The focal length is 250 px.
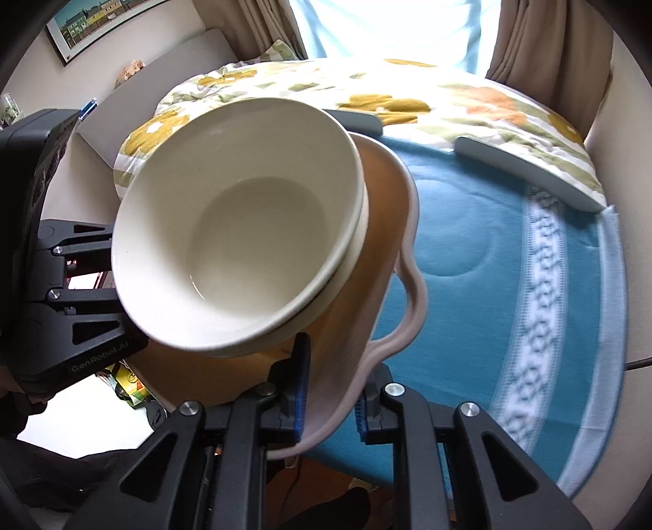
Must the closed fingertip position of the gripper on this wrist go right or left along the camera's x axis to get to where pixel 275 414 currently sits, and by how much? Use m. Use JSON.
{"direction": "left", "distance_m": 0.017}

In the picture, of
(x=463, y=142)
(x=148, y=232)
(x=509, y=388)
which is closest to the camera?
(x=148, y=232)

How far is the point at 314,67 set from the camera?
31.89 inches

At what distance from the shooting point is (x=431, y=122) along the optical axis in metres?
0.553

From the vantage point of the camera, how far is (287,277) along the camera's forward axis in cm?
11.8

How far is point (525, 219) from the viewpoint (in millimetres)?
225

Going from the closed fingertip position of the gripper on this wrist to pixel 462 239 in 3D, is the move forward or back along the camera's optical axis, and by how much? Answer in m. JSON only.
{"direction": "forward", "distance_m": 0.102}

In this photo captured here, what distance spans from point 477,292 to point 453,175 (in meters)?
0.156

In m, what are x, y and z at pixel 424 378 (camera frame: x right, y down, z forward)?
(0.083, 0.085, 0.189)

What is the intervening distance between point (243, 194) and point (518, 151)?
2.487ft

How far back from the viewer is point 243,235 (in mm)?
128

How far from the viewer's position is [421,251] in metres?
0.235

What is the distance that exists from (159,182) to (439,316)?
9.17 inches

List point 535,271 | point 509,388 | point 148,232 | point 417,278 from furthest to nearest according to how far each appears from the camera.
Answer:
1. point 535,271
2. point 509,388
3. point 148,232
4. point 417,278

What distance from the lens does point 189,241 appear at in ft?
0.418

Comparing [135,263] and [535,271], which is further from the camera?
[535,271]

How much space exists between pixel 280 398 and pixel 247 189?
11.2 cm

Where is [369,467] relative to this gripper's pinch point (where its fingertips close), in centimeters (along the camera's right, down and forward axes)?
(3.5, 12.3, 3.4)

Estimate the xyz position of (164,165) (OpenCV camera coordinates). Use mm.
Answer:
(-84, -59, 101)

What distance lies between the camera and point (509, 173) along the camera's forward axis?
24.7 cm

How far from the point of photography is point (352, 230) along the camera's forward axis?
7.5cm

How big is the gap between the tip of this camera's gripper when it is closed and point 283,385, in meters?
0.050

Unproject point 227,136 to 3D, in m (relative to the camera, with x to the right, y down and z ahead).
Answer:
(-0.053, -0.077, 0.112)

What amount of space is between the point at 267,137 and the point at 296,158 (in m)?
0.020

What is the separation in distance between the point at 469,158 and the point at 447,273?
0.594 ft

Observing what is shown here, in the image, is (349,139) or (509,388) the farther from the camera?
(509,388)

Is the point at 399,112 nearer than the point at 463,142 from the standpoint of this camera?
No
